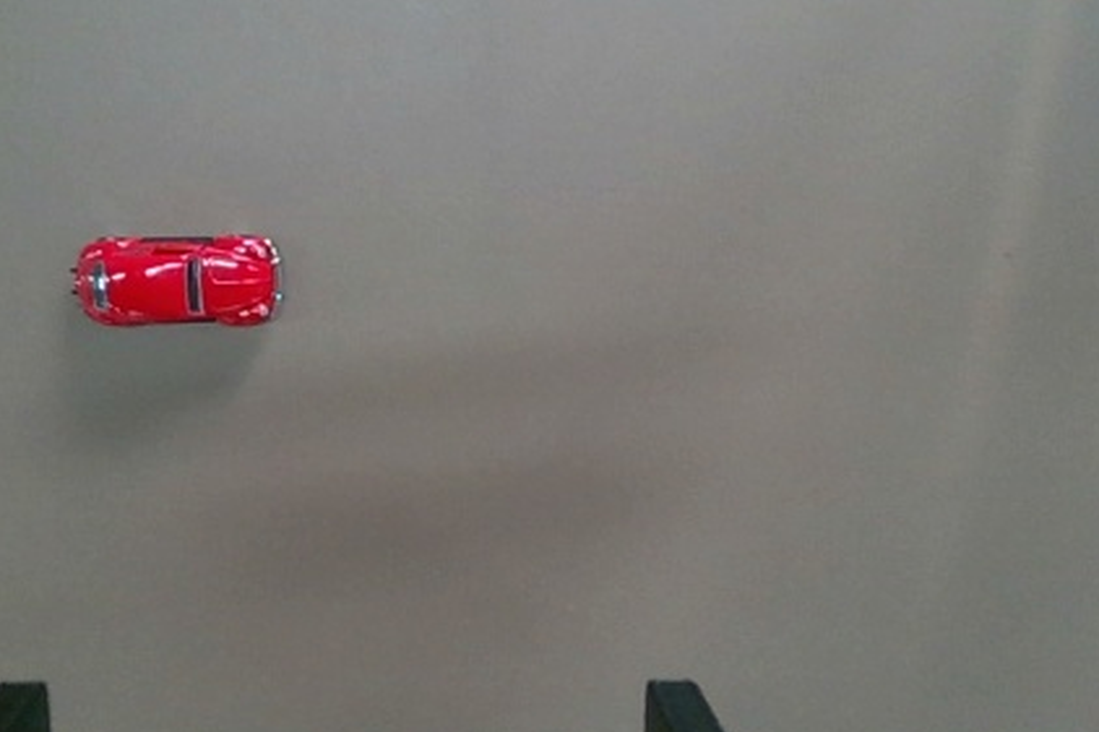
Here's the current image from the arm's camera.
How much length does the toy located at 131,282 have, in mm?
I make the toy located at 131,282 about 103 mm.
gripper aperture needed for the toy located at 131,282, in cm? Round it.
It measures about 4 cm.
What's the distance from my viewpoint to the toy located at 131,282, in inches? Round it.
About 20 in from the camera.
